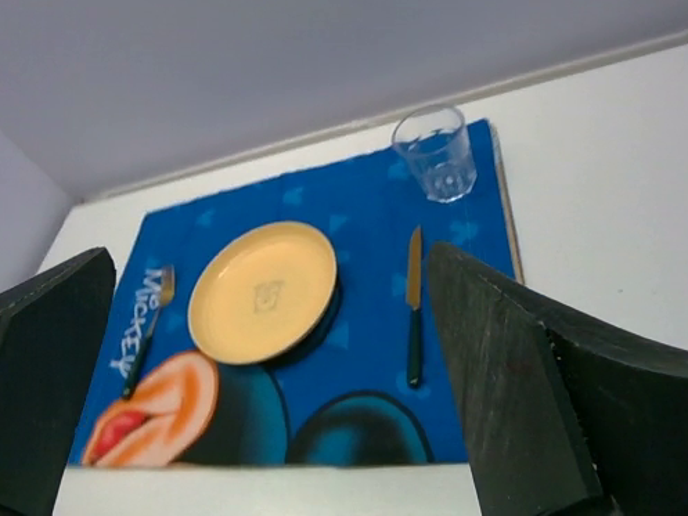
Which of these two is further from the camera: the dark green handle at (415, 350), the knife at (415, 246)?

knife

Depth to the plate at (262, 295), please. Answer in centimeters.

67.7

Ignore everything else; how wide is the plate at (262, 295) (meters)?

0.198

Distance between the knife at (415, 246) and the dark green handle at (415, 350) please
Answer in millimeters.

129

